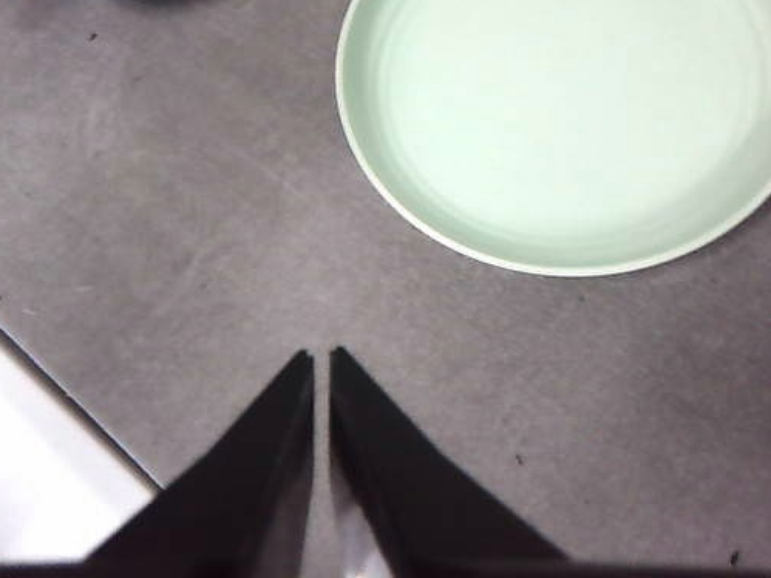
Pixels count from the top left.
**Which half of the photo would a careless crop have to discard to lose the part of the plate seen at [569, 51], right or left?**
right

**Which side should I shove the plate seen at [569, 51] from, left or right, so it slides out of the frame across the more distant side edge?**
right

